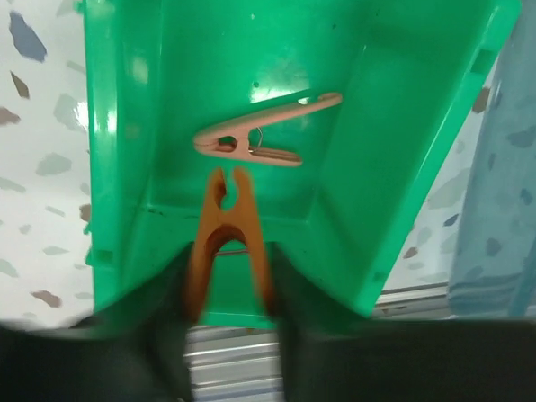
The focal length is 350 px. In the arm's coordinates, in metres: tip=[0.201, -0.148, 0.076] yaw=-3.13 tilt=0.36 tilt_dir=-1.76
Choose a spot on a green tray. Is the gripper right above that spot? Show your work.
Green tray: at (192, 50)
Going straight down, the gripper lands at: (230, 181)
Error right in the picture ≈ -0.017 m
Error up in the picture ≈ 0.070 m
Picture right, in the arm's axes = (cos(yaw), sin(yaw)) = (cos(-3.13), sin(-3.13)) = (-1.000, -0.012)
Picture up, in the arm's axes = (-sin(yaw), cos(yaw)) = (0.012, -1.000)
Move = error right × picture right + error up × picture up = -0.017 × (-1.000, -0.012) + 0.070 × (0.012, -1.000) = (0.018, -0.070) m
Target = tip + move = (0.201, -0.148) + (0.018, -0.070) = (0.219, -0.218) m
Length of the move = √(0.018² + (-0.070)²) = 0.072 m
Lined up (within 0.02 m)? 0.072 ≥ 0.02, so no
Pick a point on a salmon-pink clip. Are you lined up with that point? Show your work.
Salmon-pink clip: at (209, 145)
Going straight down, the gripper lands at: (230, 181)
Error right in the picture ≈ -0.011 m
Error up in the picture ≈ 0.026 m
Picture right, in the arm's axes = (cos(yaw), sin(yaw)) = (cos(-3.13), sin(-3.13)) = (-1.000, -0.012)
Picture up, in the arm's axes = (-sin(yaw), cos(yaw)) = (0.012, -1.000)
Move = error right × picture right + error up × picture up = -0.011 × (-1.000, -0.012) + 0.026 × (0.012, -1.000) = (0.011, -0.026) m
Target = tip + move = (0.201, -0.148) + (0.011, -0.026) = (0.212, -0.174) m
Length of the move = √(0.011² + (-0.026)²) = 0.028 m
Lined up (within 0.02 m)? 0.028 ≥ 0.02, so no
